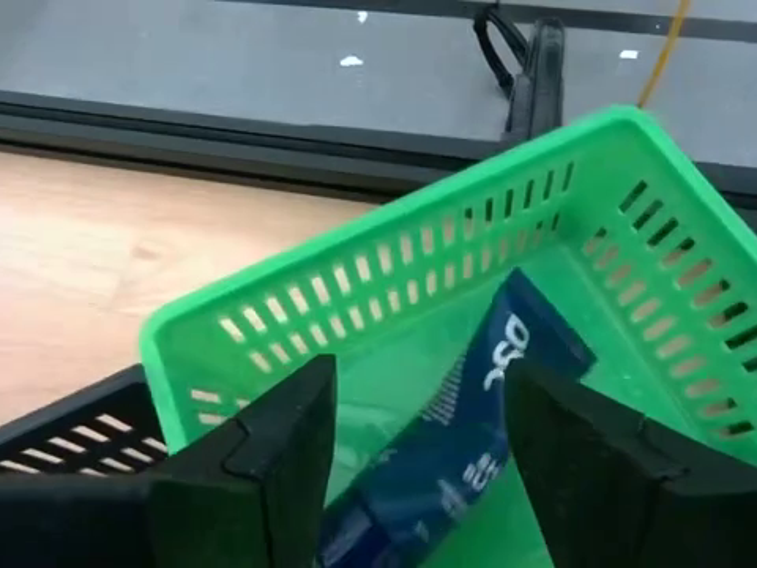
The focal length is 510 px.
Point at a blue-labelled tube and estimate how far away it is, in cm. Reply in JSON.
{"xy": [469, 403], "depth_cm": 15.0}
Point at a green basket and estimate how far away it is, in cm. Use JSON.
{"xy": [683, 254], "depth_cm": 15.1}
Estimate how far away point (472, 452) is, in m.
0.145
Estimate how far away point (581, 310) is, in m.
0.181
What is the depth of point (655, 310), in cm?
16.9
